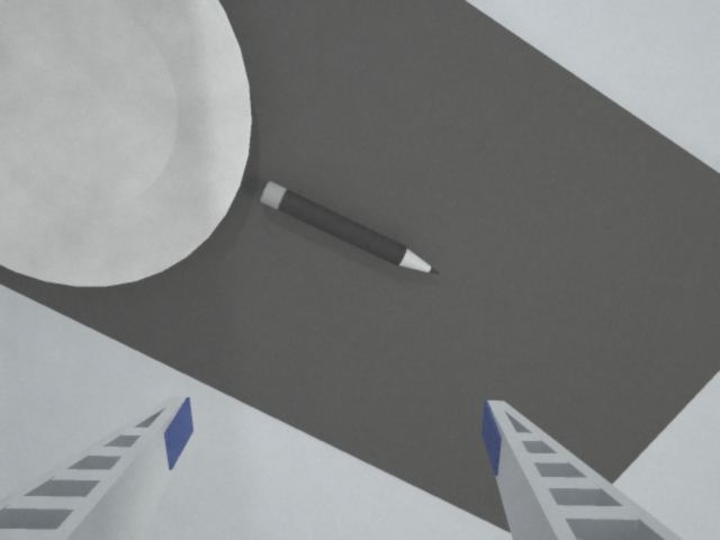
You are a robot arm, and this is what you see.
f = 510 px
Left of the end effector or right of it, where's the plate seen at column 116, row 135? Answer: left
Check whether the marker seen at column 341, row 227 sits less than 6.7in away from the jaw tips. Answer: no
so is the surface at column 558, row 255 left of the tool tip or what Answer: no
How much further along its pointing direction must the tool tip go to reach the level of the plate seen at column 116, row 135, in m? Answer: 0.220m
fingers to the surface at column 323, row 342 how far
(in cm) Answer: 24.8cm
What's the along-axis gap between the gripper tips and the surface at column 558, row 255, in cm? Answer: 23.0cm
